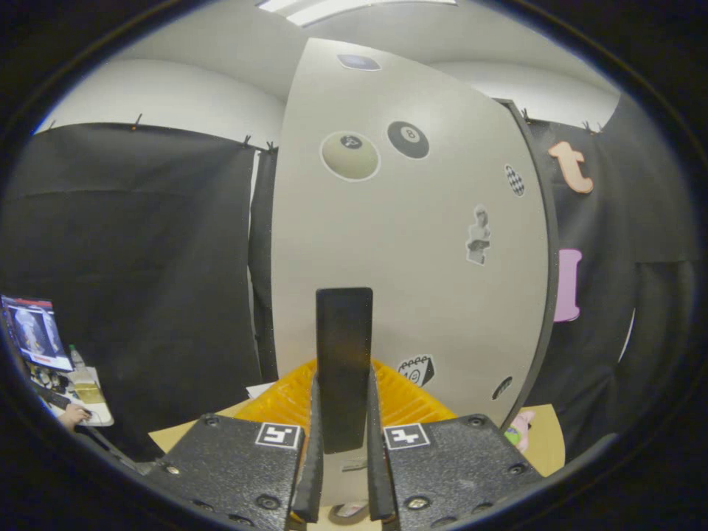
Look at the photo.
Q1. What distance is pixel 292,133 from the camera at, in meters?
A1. about 0.151 meters

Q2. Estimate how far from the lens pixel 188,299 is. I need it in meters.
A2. about 0.902 meters

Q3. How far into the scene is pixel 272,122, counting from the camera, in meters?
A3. about 1.401 meters

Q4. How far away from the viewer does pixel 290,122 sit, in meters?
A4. about 0.150 meters

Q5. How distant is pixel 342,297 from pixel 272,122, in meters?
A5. about 1.871 meters

